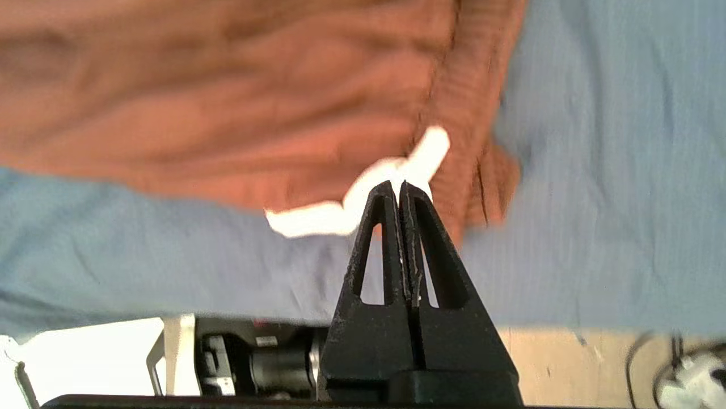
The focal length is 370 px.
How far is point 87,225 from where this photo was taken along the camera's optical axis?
1.021ft

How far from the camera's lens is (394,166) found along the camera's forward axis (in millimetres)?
176

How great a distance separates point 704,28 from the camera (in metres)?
0.187

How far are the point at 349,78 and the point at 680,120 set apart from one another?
19.0 cm

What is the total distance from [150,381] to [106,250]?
64.8 cm

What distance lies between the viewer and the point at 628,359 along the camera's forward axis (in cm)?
84.2

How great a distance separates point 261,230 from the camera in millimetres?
280

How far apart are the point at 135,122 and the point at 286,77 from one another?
100 millimetres

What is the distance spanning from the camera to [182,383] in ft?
2.486

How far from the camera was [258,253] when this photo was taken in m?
0.288

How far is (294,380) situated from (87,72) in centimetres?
67.1

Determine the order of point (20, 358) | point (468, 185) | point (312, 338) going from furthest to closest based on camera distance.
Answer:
point (20, 358) → point (312, 338) → point (468, 185)

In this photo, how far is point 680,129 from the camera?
20.8 centimetres

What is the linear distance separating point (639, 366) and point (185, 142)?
105.4cm

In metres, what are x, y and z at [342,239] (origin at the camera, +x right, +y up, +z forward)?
(-0.016, -0.024, 0.269)

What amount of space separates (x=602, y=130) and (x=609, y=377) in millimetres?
898

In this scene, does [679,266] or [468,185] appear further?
[679,266]

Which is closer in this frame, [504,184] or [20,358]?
[504,184]

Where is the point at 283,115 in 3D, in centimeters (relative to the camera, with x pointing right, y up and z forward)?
(-4.5, 5.1, 20.6)

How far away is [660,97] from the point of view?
0.203m

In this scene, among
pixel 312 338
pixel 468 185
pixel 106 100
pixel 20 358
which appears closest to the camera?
pixel 468 185

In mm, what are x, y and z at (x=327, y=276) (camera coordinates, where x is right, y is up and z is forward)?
(-28, -54, 283)

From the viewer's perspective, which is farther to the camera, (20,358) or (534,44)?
(20,358)
